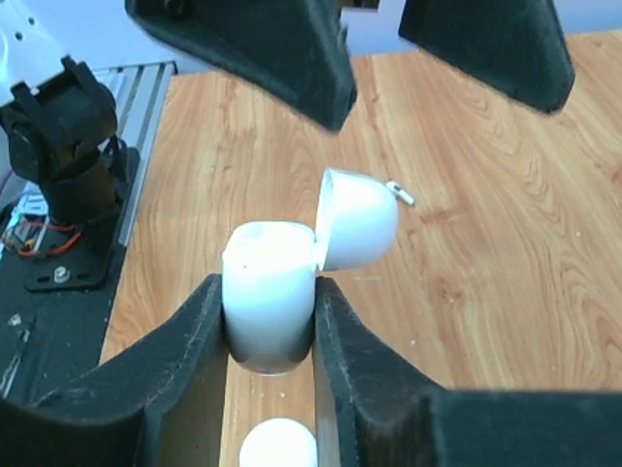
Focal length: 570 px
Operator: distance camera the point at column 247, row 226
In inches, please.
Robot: 5.0in
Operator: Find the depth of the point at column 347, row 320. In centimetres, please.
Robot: 11.1cm
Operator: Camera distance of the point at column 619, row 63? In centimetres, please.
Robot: 68.5cm
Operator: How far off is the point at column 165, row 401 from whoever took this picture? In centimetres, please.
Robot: 7.2cm
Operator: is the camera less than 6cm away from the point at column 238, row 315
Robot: nope
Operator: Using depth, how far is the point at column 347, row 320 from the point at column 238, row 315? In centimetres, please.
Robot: 2.4cm
